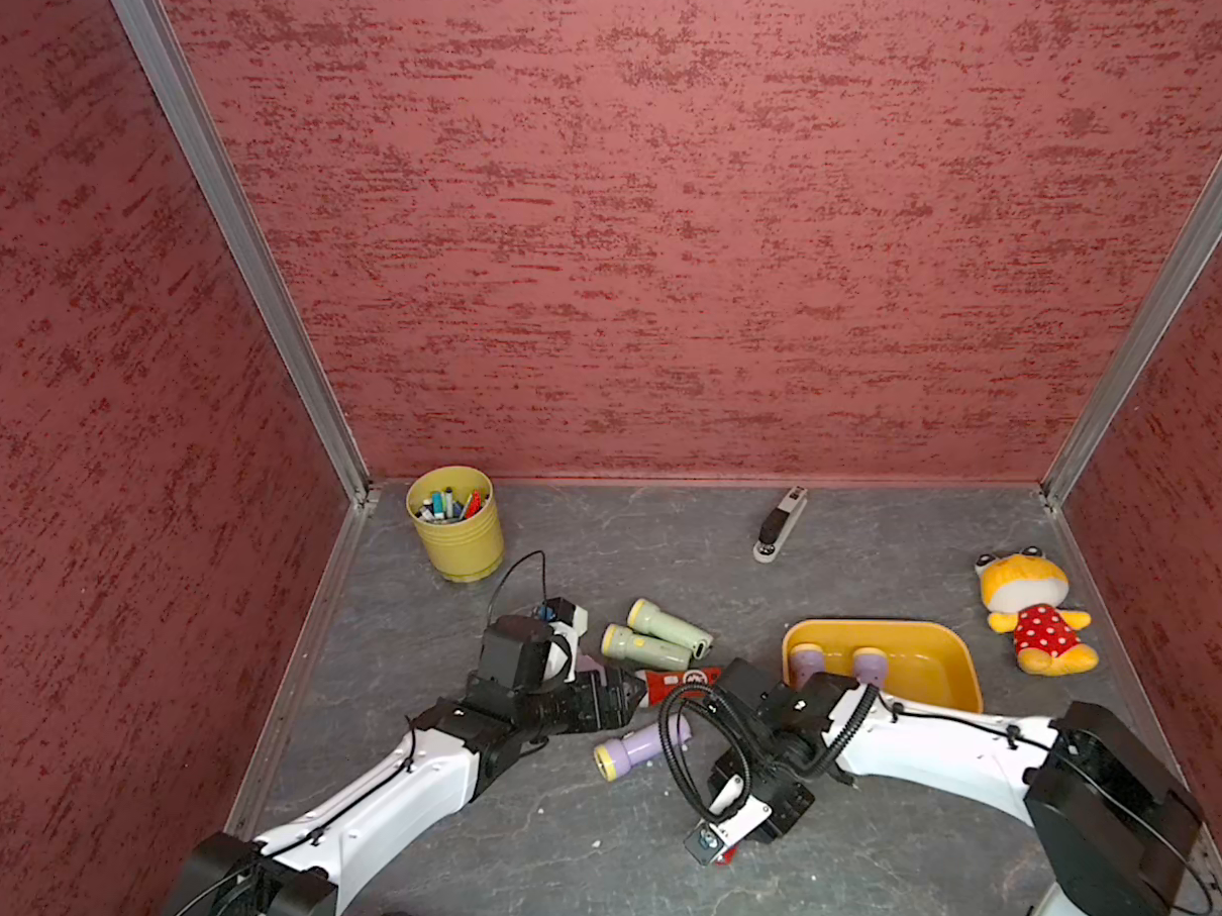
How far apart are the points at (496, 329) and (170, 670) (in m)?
0.585
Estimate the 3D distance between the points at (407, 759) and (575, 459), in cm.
73.9
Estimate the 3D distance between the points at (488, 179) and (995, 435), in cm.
84.7
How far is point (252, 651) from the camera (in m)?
0.979
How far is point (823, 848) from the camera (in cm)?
86.1
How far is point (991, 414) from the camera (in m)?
1.156
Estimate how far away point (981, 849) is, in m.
0.865
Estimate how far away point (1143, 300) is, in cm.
100.4
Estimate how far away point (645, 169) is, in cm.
85.8
